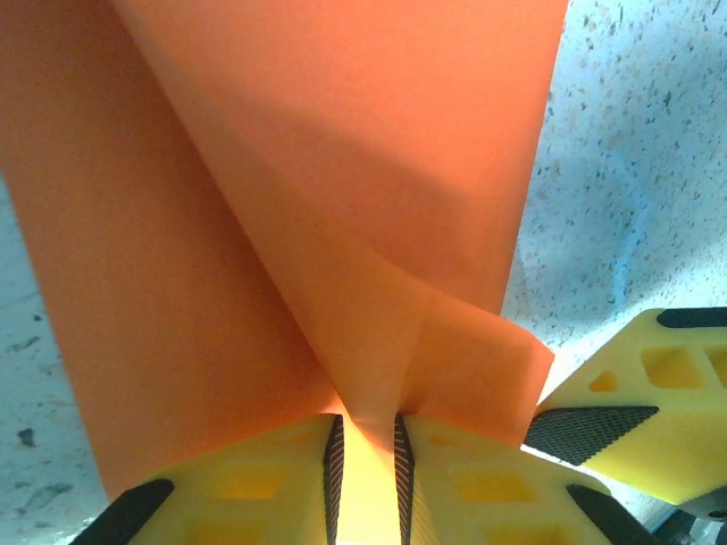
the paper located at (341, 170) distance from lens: 78 mm
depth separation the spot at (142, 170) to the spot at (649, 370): 40 mm
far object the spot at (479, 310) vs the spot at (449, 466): the spot at (479, 310)
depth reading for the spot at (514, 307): 125 mm
